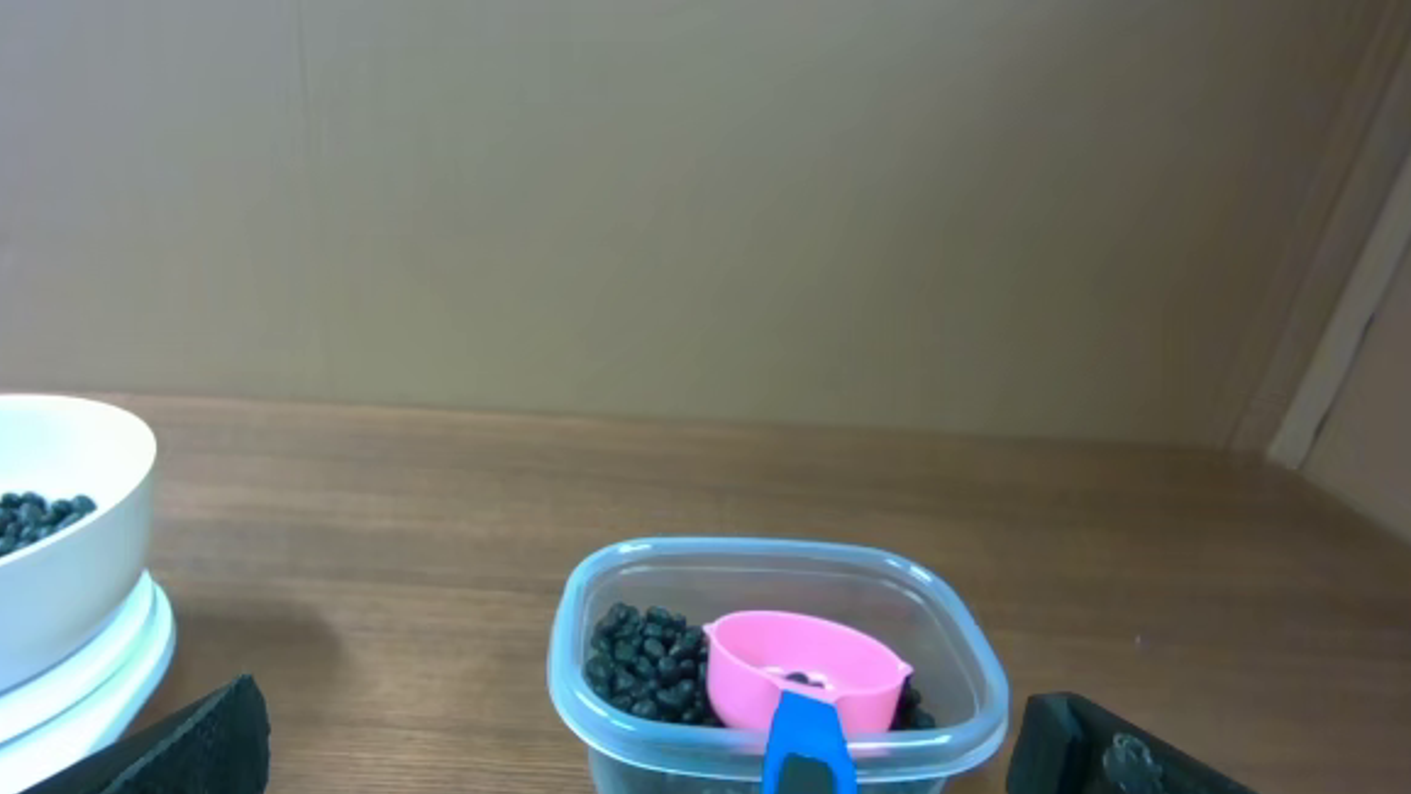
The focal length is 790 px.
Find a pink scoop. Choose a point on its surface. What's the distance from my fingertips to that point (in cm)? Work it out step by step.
Where the fingertips would meet: at (651, 729), depth: about 9.5 cm
Pink scoop: at (767, 643), depth: about 32.1 cm
Ahead = object depth - fingertip depth = 32.1 - 9.5 = 22.6 cm
Right of the fingertips: about 4.6 cm
Down from the fingertips: about 4.8 cm
Straight-line distance = sqrt(ahead^2 + right^2 + down^2) = sqrt(22.6^2 + 4.6^2 + 4.8^2) = 23.6 cm
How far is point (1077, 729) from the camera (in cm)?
8.7
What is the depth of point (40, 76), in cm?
52.6
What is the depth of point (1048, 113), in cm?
54.6
